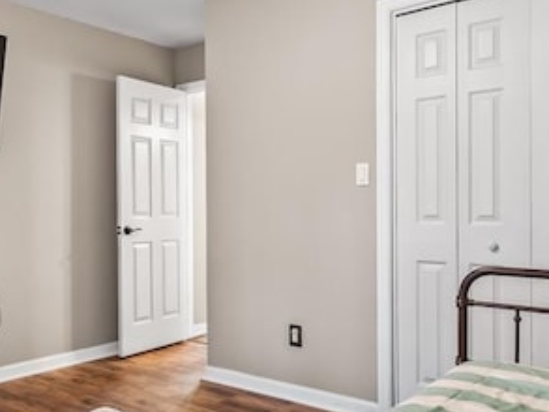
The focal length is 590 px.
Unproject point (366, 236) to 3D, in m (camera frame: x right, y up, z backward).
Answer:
(0.45, -0.16, -3.12)

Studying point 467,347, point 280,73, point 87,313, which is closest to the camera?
point 467,347

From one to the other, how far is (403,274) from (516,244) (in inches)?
20.9

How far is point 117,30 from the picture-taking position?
4.32 m

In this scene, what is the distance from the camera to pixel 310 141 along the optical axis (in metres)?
3.31

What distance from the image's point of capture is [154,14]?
398 cm

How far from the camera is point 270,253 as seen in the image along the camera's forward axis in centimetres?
347

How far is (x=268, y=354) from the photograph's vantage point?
3476 millimetres

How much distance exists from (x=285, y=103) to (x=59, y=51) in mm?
1725

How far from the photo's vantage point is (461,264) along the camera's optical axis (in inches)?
113

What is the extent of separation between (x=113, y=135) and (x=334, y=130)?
1.91 meters

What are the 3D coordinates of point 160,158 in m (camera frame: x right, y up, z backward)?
(-0.91, 0.37, -4.53)

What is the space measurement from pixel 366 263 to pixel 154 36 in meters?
2.56

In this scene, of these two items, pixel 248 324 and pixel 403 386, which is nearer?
pixel 403 386

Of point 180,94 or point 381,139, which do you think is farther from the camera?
point 180,94

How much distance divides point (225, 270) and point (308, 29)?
1.50 metres

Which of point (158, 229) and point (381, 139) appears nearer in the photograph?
point (381, 139)

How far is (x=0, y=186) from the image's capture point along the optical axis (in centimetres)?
358

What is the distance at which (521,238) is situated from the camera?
2.70 metres

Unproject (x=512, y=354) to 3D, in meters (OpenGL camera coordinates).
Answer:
(1.01, -0.64, -2.74)

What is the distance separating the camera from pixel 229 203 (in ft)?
11.9

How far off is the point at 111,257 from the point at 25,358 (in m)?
0.98

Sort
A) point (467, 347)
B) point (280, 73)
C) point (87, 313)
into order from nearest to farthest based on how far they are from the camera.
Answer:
point (467, 347) → point (280, 73) → point (87, 313)
